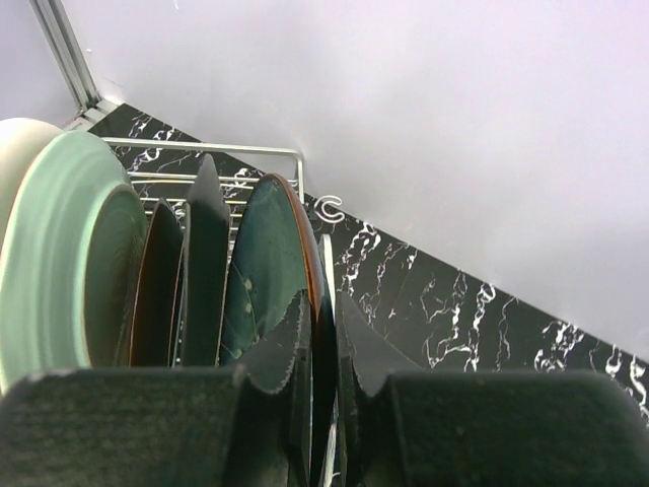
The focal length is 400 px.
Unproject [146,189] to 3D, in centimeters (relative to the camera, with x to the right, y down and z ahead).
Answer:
(-29.0, -9.3, 62.9)

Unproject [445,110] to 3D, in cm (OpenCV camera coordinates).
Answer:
(13.5, -15.8, 45.5)

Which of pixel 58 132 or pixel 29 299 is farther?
pixel 58 132

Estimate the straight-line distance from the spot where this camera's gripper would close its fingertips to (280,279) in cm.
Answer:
6.9

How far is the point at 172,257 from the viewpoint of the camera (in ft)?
0.853

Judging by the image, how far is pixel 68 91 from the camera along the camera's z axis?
0.703 m

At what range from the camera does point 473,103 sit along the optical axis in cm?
43.5

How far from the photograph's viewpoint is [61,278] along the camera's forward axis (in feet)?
0.637

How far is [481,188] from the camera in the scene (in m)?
0.515

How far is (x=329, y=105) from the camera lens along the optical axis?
0.522 meters

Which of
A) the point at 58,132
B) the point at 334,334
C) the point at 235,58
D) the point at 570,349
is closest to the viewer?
the point at 334,334

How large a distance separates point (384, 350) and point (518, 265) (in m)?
0.570

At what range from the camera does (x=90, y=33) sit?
61.9cm

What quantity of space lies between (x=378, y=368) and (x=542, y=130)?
43.7cm

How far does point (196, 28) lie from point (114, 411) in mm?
597

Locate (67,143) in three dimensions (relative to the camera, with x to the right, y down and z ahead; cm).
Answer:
(-14.5, -5.8, 21.8)

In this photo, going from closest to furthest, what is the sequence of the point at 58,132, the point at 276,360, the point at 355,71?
1. the point at 276,360
2. the point at 58,132
3. the point at 355,71

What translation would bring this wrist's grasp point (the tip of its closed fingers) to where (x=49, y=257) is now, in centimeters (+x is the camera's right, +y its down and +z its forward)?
(-13.2, -1.5, 3.9)

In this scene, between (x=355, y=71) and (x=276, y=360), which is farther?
(x=355, y=71)

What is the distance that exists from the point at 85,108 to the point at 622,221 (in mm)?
867

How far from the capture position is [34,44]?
0.611m

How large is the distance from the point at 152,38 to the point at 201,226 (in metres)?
0.510

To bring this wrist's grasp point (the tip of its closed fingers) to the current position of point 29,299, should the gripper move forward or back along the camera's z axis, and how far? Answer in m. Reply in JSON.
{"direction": "forward", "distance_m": 0.031}

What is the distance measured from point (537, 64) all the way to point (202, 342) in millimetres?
388

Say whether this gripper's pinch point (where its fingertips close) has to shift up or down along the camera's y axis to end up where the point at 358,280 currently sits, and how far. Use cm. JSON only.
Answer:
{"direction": "down", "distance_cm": 3.1}

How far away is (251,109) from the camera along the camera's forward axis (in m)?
0.589

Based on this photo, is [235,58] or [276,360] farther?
[235,58]
